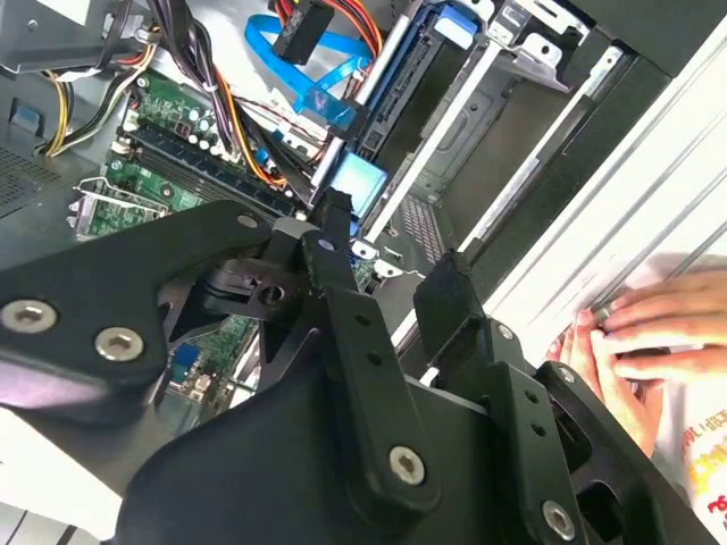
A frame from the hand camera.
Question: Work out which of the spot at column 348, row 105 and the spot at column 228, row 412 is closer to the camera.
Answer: The spot at column 228, row 412 is nearer the lens.

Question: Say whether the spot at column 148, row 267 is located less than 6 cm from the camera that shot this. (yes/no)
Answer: No.

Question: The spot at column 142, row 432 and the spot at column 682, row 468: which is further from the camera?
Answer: Probably the spot at column 682, row 468.

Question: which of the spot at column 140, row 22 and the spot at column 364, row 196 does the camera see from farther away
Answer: That's the spot at column 140, row 22.

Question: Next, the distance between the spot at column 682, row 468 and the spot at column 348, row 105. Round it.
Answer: roughly 68 cm

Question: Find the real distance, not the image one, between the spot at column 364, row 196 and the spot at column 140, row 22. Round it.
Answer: I'd say 20 cm.

